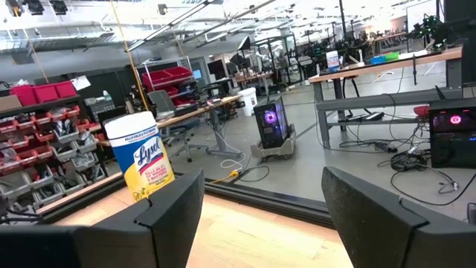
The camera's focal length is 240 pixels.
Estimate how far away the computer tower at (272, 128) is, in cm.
259.2
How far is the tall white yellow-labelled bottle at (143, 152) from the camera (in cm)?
50.0
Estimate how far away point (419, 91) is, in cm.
188.6
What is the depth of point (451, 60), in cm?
172.0
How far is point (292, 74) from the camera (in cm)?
490.3
